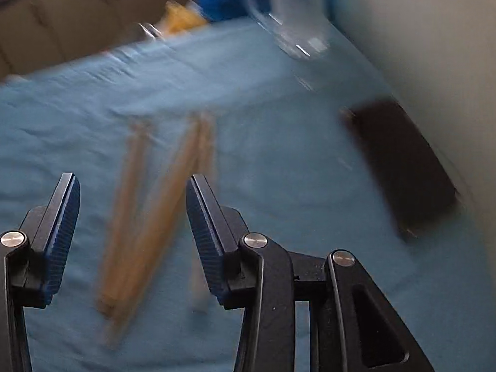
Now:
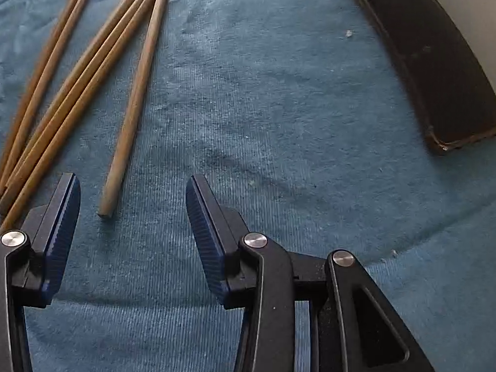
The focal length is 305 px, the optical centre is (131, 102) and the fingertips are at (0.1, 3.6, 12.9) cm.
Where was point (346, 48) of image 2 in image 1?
[346, 178]
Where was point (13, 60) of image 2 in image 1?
[90, 195]
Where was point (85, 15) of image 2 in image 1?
[147, 159]
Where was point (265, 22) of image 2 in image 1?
[287, 163]
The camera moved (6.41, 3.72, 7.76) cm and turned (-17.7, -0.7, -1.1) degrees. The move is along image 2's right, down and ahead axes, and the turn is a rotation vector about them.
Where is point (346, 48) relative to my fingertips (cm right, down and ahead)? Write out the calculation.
Match in image 1: (346, 178)
Lens distortion: too large to triangulate
Depth by eye ≈ 15.9 cm
Right of the camera ≈ 13.9 cm
Down from the camera ≈ -3.5 cm
From the fingertips = (right, down, depth) - fingertips = (13.9, -3.5, 15.9) - (0.1, 3.6, 12.9) = (13.8, -7.1, 3.0) cm
Is that point where the fingertips would close? no
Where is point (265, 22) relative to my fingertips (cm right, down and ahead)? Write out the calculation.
Match in image 1: (287, 163)
Lens distortion: too large to triangulate
Depth by eye ≈ 19.3 cm
Right of the camera ≈ 9.3 cm
Down from the camera ≈ -5.6 cm
From the fingertips = (right, down, depth) - fingertips = (9.3, -5.6, 19.3) - (0.1, 3.6, 12.9) = (9.2, -9.2, 6.4) cm
Is that point where the fingertips would close? no
